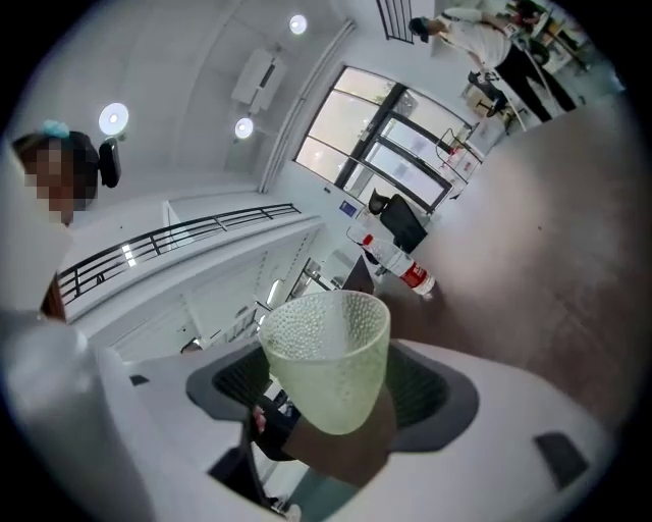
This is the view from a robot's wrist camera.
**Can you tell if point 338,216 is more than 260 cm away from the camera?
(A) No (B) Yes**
B

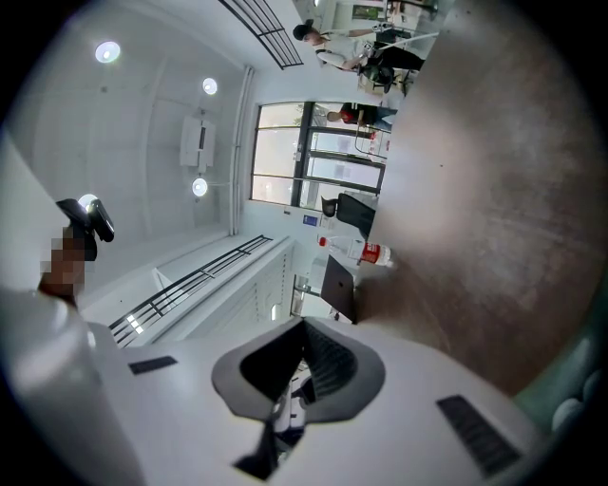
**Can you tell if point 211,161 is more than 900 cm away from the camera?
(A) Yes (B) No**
B

